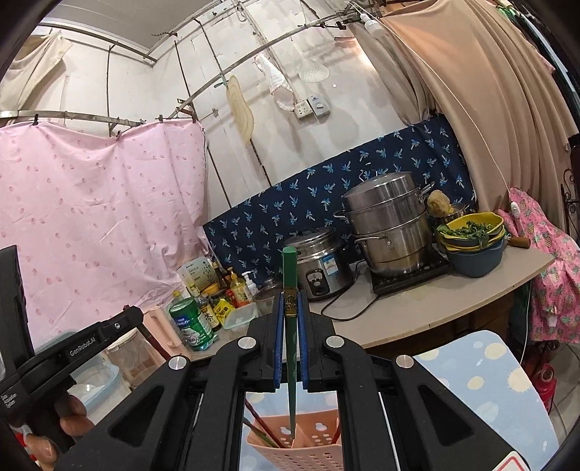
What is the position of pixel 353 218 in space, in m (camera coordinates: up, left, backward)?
(0.084, -0.209, -0.736)

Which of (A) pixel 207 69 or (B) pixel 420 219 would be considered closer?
(B) pixel 420 219

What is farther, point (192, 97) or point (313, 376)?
point (192, 97)

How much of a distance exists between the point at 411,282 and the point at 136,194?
122.9 cm

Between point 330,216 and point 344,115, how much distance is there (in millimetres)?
556

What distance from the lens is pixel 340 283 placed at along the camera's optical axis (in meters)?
0.856

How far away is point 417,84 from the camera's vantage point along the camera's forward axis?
0.740 metres

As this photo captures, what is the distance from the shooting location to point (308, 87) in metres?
1.024

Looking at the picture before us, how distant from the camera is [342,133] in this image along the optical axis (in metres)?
1.050

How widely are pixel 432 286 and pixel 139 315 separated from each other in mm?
738

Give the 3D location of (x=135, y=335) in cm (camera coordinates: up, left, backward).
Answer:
(-28.6, 48.4, -52.9)

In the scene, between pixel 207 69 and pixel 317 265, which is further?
pixel 207 69

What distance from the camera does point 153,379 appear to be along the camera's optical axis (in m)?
0.054

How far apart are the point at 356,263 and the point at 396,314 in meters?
0.545

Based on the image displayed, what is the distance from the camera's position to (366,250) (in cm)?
73.8

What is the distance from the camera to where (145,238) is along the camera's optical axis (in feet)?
2.925

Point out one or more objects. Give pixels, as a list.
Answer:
- green chopstick [290,326]
- blue dotted tablecloth [485,391]

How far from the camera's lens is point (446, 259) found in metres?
0.634
